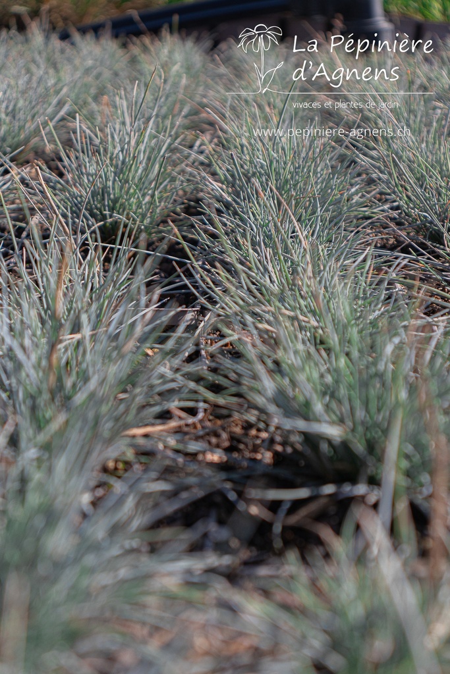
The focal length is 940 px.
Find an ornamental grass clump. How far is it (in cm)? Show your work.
Location: (118, 171)
Edges: (68, 221), (170, 118)
Apparent size = sqrt((170 - 68)**2 + (221 - 118)**2) = 145 px
Physical size ~ 15.0 cm
Depth = focal length * physical size / apparent size = 940 * 15.0 / 145 = 97.2 cm
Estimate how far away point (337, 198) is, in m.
0.954
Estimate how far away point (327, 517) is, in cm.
72.9
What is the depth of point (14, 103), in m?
1.112
